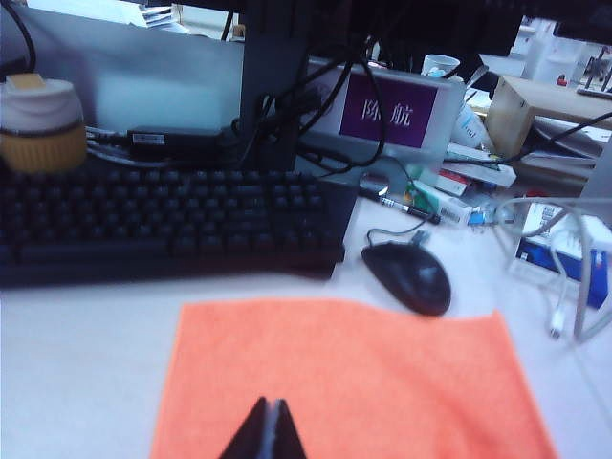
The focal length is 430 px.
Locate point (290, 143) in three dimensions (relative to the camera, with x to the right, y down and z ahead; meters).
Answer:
(-0.029, -0.104, 0.519)

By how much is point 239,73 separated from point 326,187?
0.18 metres

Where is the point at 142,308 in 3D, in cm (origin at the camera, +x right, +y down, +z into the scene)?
(-14.7, 6.7, 37.3)

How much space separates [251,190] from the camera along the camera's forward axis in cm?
46.0

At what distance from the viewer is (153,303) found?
1.243ft

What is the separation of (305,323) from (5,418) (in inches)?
8.69

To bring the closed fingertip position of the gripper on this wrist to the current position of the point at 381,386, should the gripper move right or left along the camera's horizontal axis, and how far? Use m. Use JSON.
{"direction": "right", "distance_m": 0.061}

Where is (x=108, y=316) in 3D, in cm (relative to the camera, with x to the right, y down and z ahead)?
(-17.0, 7.1, 36.1)

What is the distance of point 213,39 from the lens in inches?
21.10

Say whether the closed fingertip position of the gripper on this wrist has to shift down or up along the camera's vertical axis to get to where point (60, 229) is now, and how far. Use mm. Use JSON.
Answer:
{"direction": "up", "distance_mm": 39}

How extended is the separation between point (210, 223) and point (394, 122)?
0.927 ft

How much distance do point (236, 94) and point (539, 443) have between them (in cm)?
49.5

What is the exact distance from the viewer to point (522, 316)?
43.2 centimetres

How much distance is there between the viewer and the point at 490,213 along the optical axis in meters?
0.59

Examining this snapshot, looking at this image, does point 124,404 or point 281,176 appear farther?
point 281,176

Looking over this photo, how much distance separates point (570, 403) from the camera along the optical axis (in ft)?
1.15

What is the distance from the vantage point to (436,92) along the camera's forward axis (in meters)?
0.54

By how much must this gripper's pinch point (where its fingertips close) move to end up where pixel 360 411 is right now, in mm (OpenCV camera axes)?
(43, 94, 222)

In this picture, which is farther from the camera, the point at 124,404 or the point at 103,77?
the point at 103,77

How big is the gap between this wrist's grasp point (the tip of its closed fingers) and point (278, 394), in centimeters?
24.0

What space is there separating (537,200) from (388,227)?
230 millimetres

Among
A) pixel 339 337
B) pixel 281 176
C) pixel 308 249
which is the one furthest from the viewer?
pixel 281 176

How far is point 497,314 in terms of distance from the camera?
16.87 inches

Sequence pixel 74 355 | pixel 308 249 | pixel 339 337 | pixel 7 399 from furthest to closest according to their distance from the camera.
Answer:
1. pixel 308 249
2. pixel 339 337
3. pixel 74 355
4. pixel 7 399

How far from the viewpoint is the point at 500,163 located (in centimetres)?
63.5

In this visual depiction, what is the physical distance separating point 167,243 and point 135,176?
0.11 metres

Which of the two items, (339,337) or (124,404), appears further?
(339,337)
